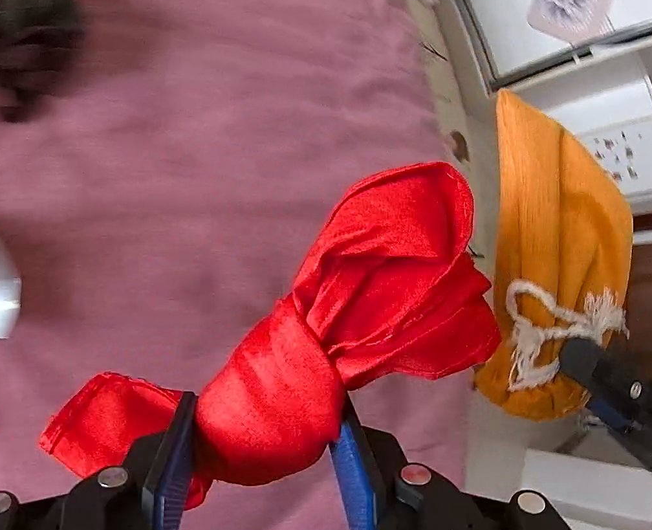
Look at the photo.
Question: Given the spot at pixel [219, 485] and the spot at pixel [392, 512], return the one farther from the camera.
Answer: the spot at pixel [219, 485]

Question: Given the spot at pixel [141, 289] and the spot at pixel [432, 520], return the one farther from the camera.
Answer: the spot at pixel [141, 289]

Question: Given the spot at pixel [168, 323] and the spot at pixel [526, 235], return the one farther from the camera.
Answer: the spot at pixel [168, 323]

